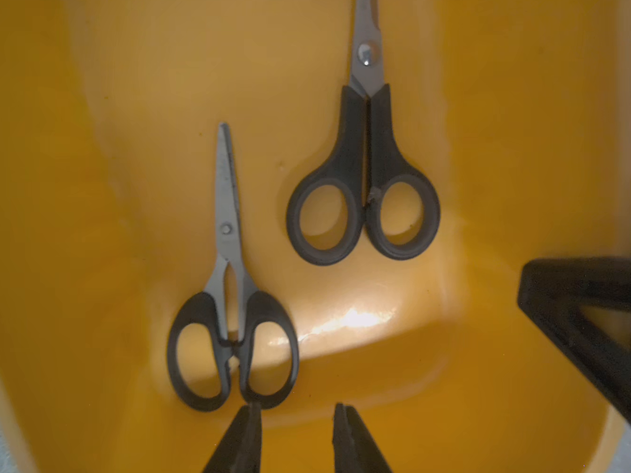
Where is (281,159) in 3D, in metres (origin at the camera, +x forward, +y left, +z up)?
(0.141, 0.016, 0.032)

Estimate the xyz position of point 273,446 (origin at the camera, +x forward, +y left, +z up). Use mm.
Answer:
(148, 20, -91)

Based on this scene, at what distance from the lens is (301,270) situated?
15.2 cm

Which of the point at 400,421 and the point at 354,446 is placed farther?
the point at 400,421

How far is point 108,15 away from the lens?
12.4 centimetres

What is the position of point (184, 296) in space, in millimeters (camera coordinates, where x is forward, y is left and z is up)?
(146, 61, -26)

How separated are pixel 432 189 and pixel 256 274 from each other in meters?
0.089

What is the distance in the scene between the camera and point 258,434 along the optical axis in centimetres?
8.5

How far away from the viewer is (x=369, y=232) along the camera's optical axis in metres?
0.148

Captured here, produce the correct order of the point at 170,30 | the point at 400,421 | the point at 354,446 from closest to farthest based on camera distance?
the point at 354,446
the point at 170,30
the point at 400,421

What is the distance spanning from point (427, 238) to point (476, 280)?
0.094 feet

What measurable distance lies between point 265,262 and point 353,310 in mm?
50

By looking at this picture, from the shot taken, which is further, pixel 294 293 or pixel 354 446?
pixel 294 293

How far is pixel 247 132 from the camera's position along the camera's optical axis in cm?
13.6

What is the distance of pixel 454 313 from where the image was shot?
16.3 centimetres

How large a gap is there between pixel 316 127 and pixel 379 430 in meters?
0.132

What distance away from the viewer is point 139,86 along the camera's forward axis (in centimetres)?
12.8

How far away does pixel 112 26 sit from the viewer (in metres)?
0.125

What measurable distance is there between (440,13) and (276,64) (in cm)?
7.2

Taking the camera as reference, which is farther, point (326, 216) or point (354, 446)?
point (326, 216)

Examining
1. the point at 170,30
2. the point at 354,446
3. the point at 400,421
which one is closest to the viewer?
the point at 354,446

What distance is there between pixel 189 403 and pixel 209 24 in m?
0.160

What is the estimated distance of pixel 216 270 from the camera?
5.64 inches
